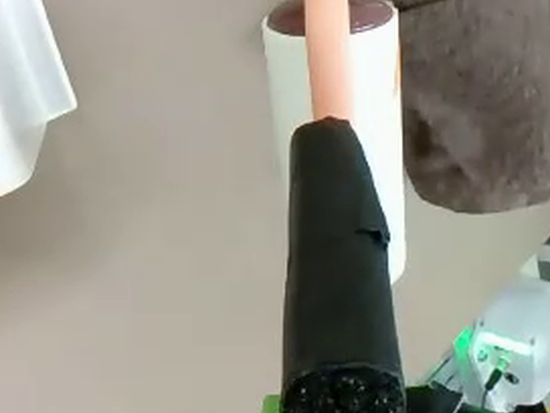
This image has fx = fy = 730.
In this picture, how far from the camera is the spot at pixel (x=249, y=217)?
49.9 cm

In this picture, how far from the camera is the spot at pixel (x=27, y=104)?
34.0 cm

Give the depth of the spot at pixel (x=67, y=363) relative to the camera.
41.1 cm

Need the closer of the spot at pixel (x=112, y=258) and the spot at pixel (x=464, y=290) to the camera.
the spot at pixel (x=112, y=258)

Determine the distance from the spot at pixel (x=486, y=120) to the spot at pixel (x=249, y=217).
17.1 cm

